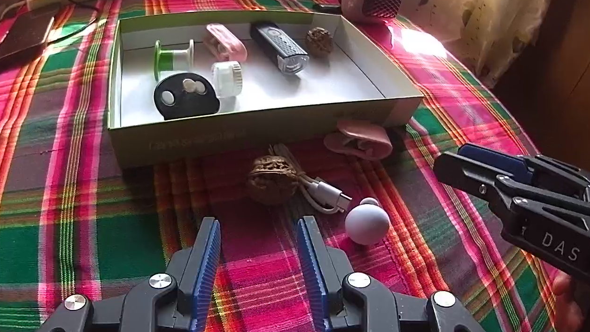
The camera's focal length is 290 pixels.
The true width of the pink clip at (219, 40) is 2.6 centimeters.
